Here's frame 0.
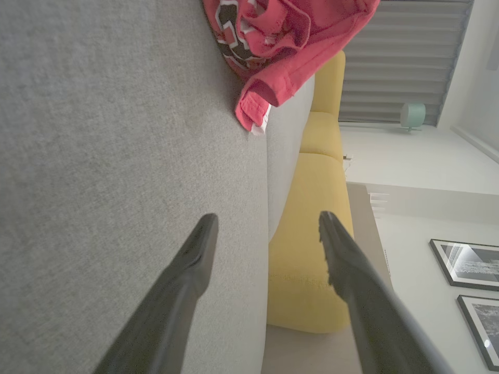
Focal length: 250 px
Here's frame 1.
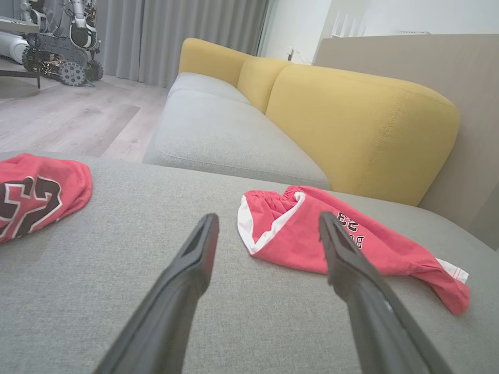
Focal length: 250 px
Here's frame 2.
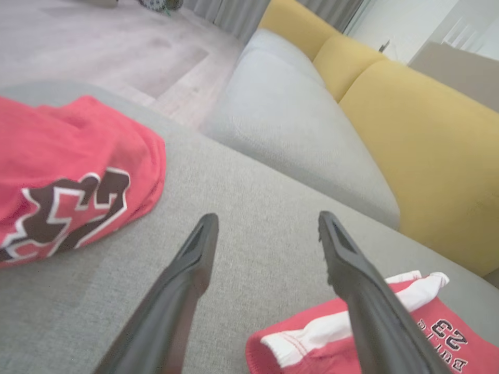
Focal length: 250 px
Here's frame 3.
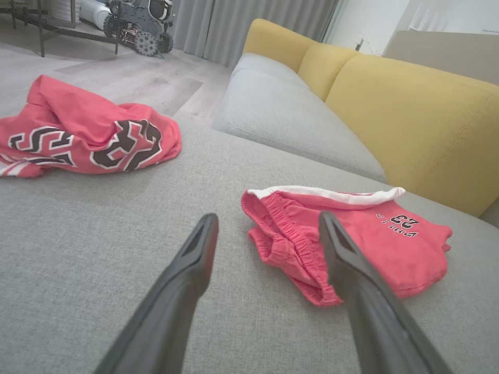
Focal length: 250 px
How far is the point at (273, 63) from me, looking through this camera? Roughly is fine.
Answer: About 225 centimetres
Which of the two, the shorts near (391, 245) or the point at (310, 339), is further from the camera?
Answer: The shorts near (391, 245)
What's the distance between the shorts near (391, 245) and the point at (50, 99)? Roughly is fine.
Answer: About 41 centimetres
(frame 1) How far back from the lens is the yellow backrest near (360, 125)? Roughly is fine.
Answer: About 78 centimetres
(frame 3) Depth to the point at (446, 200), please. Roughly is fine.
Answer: About 72 centimetres
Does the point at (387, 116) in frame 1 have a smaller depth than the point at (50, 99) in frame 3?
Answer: No
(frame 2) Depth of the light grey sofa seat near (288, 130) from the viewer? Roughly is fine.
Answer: About 62 centimetres
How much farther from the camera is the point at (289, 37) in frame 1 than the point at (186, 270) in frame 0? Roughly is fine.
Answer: 230 centimetres
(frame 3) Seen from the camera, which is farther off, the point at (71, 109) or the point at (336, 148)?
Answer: The point at (336, 148)
